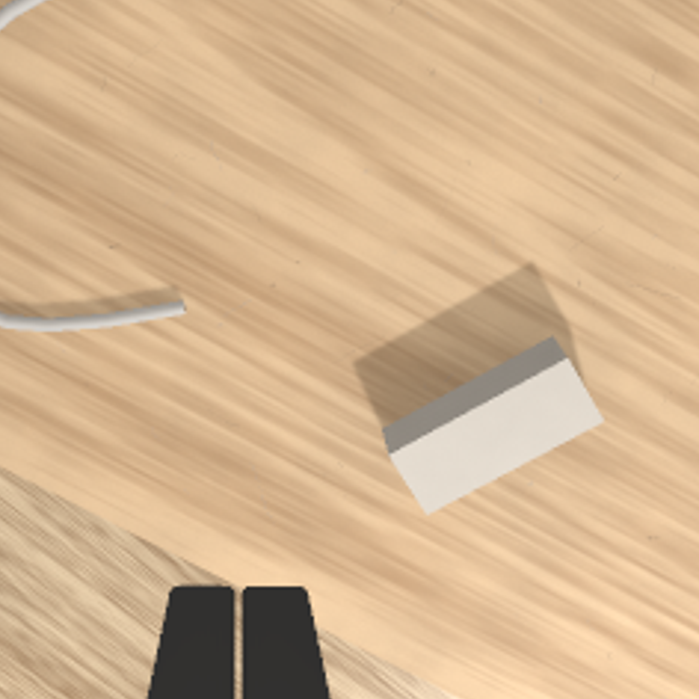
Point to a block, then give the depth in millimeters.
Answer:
(490,425), 461 millimeters

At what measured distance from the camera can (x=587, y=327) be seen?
47.5 cm

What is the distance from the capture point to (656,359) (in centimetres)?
48.2

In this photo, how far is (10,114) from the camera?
429 mm

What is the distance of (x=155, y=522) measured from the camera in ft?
1.62

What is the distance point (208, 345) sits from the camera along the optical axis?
467 mm

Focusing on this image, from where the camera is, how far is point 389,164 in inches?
17.59
